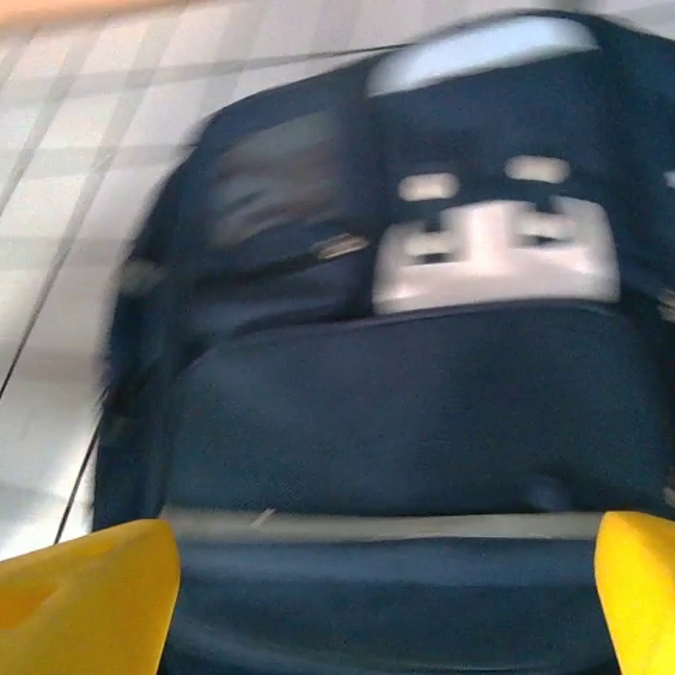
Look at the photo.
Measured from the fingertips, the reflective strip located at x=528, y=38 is 331 millimeters away.
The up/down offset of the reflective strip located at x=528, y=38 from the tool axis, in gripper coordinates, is 88 millimeters up.
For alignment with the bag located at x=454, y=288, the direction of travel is right.
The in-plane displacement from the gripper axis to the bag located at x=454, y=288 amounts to 40 millimeters right and 31 millimeters down.
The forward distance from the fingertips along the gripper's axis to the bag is 204 millimeters.
